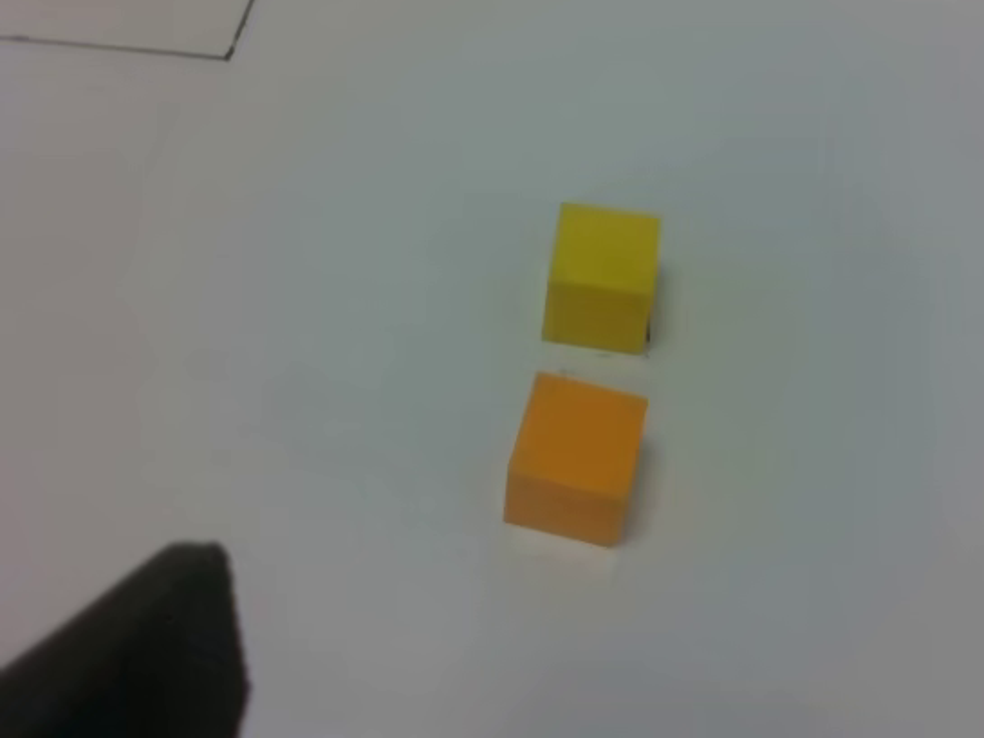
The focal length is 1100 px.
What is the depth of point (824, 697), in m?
0.359
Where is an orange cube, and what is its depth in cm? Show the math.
Location: (578, 457)
Opposite edges: (557, 535), (595, 385)
Size in the image = sqrt((595 - 557)**2 + (535 - 385)**2) = 155 px
Physical size ~ 5.4 cm
Distance = focal length * physical size / size in the image = 1100 * 5.4 / 155 = 38.3 cm
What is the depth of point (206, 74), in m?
0.510
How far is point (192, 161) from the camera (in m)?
0.476
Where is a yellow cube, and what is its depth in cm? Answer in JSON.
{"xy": [600, 278], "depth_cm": 41.0}
